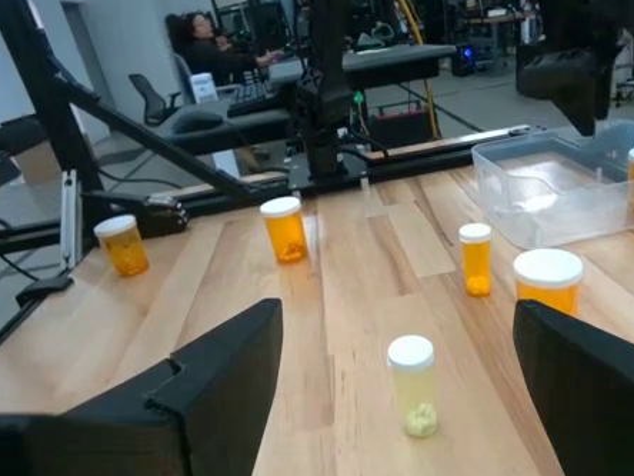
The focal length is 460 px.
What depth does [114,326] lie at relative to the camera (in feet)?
1.630

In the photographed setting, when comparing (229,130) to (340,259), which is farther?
(229,130)

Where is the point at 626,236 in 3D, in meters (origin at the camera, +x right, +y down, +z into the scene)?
(0.315, -0.001, 0.442)

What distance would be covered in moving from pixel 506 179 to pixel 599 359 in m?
0.409

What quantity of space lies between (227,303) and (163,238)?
0.266 metres

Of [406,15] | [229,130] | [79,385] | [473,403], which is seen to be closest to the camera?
[473,403]

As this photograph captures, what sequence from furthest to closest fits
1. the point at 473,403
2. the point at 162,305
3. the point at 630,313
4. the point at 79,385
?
the point at 162,305 > the point at 79,385 > the point at 630,313 > the point at 473,403

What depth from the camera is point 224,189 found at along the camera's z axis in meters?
0.762

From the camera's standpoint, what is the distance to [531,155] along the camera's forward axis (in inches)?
24.93

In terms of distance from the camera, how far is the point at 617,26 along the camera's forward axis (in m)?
0.379

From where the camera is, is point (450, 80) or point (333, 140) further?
point (450, 80)

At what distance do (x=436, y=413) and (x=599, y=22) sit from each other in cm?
36.0

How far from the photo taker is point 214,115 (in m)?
1.215

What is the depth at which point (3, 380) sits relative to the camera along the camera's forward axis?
44.7cm

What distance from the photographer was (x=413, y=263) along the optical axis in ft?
1.599

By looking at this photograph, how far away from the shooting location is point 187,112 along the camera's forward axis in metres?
1.254

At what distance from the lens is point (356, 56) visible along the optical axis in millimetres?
1290

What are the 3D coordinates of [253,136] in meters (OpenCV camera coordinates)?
(-0.150, -0.245, 1.146)

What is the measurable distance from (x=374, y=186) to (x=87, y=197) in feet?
1.432

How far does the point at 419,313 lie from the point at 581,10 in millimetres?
302

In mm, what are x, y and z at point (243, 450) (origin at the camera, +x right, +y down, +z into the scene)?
(-13, 37, 83)

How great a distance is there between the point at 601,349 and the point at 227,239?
60.7 cm

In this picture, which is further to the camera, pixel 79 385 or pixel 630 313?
pixel 79 385
